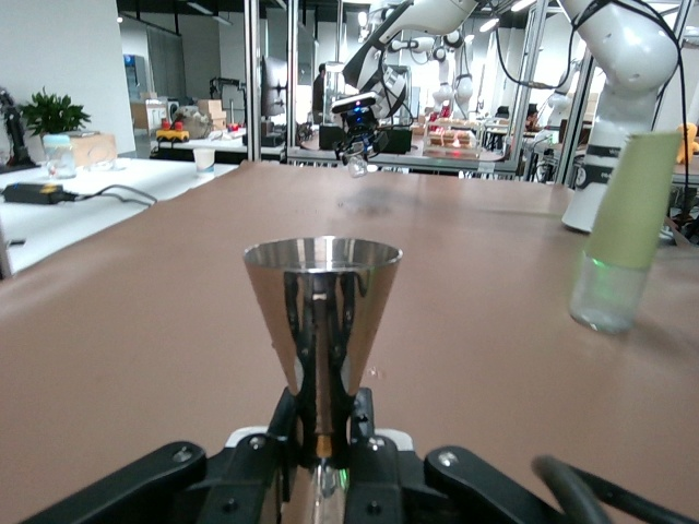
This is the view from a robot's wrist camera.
Query: How far back from the lens is the surface at x=347, y=354? Use mm. Digits only.
Result: 112
Query: How far does the metal jigger @ x=321, y=317 lie from the point of view of this shot? Use mm. Digits only.
Result: 104
Query: How far does the surface at x=571, y=260 sit from the metal jigger @ x=321, y=317? Use mm. Digits only.
Result: 775
Query: How far from the camera would you say the surface at x=97, y=198 is? Use mm. Digits only.
Result: 1022
Query: Please give distance of the surface at x=18, y=261 from the surface at x=347, y=354. Use mm. Digits only.
Result: 716
